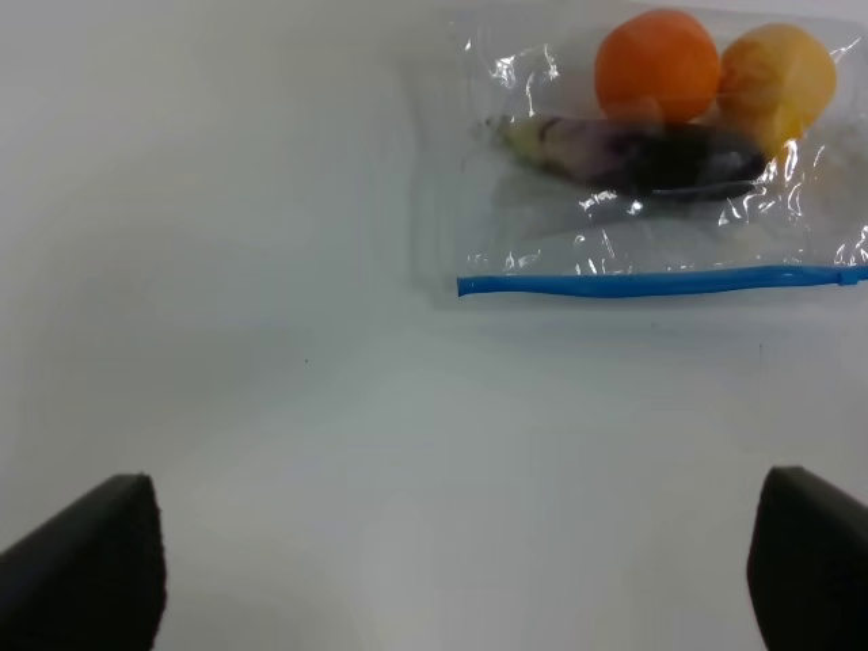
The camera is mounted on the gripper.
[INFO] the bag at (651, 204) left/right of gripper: right
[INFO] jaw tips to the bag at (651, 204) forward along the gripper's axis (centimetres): 38.3
